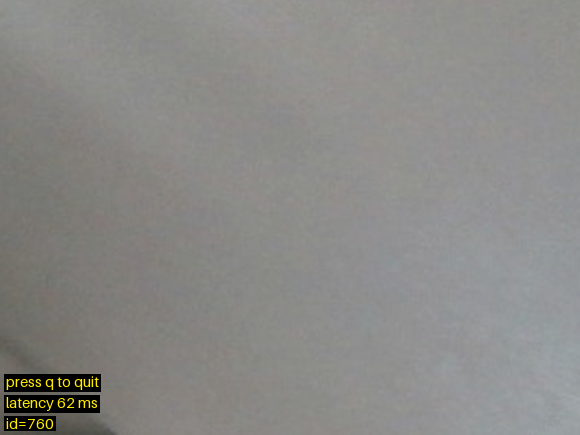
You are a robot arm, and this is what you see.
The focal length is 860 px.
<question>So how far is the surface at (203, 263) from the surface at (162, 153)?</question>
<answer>Approximately 67 mm.</answer>
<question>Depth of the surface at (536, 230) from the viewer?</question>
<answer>Approximately 493 mm.</answer>
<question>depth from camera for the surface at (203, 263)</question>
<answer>Approximately 486 mm.</answer>
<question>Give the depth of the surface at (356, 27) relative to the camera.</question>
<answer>Approximately 494 mm.</answer>
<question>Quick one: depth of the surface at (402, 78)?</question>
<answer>Approximately 494 mm.</answer>
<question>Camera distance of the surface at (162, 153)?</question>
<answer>Approximately 488 mm.</answer>
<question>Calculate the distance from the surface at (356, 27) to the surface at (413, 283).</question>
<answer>Approximately 147 mm.</answer>
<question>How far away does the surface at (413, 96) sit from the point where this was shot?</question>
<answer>Approximately 494 mm.</answer>
